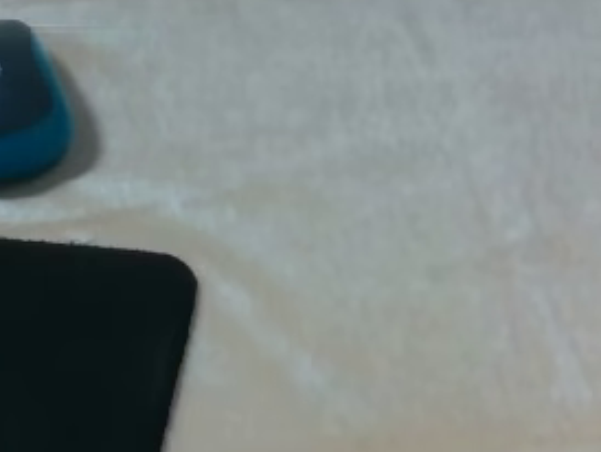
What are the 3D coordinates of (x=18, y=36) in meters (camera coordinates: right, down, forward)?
(-0.114, -0.077, 0.532)

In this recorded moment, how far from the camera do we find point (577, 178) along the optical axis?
52.7 cm

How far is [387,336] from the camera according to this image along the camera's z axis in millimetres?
472

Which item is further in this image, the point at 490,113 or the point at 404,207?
the point at 490,113

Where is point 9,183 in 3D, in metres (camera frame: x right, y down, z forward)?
(-0.115, -0.017, 0.517)

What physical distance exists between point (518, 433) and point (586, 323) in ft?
0.180

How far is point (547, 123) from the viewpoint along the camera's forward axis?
21.56 inches

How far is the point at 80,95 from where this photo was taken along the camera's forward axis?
1.828 ft

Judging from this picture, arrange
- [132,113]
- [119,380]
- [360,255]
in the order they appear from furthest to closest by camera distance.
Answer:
1. [132,113]
2. [360,255]
3. [119,380]

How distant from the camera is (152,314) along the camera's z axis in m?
0.473

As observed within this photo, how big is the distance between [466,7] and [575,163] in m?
0.104

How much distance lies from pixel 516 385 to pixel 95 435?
0.473 ft

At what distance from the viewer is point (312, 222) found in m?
0.509

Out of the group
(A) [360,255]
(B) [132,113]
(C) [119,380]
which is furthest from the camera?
(B) [132,113]

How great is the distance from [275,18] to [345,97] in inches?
2.37

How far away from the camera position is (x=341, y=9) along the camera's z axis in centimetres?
59.8

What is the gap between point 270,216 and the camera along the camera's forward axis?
51.0 centimetres

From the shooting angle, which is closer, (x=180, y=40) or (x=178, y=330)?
(x=178, y=330)

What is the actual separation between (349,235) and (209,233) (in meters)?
0.053

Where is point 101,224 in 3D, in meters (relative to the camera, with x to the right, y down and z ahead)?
(-0.076, -0.001, 0.505)

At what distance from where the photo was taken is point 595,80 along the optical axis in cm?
56.6

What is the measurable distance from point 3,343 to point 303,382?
0.352ft

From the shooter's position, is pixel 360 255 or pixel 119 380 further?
pixel 360 255
